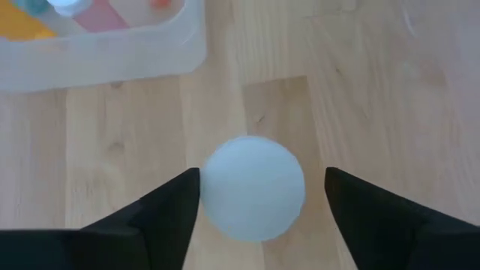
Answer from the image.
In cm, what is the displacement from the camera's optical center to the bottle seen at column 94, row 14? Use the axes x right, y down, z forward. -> (-8.6, -7.2, 14.0)
